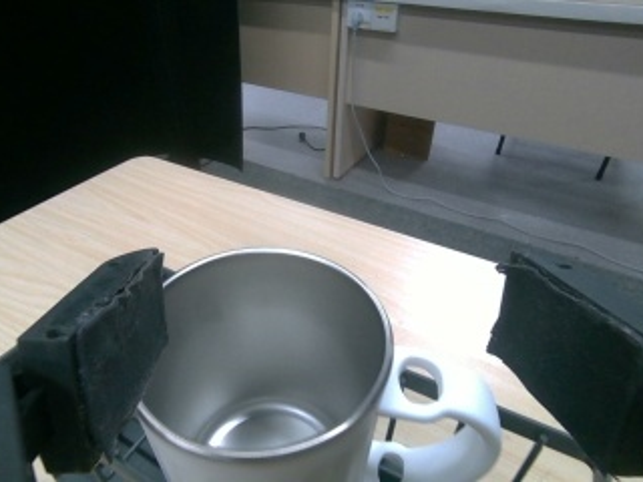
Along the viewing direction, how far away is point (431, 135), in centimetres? It's about 196.3 cm away.
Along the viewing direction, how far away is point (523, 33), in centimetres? It's about 129.3 cm away.
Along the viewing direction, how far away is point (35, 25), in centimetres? It's about 91.6 cm away.
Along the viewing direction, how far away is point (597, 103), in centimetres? It's about 130.6 cm away.
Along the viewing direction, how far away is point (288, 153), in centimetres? It's about 201.7 cm away.
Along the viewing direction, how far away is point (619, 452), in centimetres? It's about 7.2 cm away.
